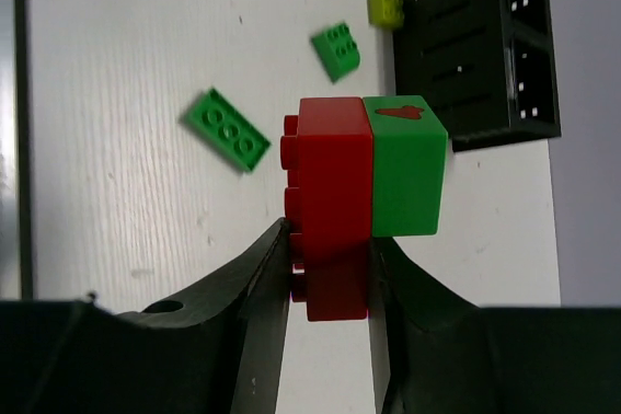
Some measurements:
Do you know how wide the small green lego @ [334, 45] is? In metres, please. 0.037 metres or so.
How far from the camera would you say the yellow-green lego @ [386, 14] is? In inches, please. It's about 17.4 inches away.
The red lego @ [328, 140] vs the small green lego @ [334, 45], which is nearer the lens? Closer: the red lego
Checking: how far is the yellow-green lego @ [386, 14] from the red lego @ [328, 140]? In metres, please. Looks like 0.375 metres.
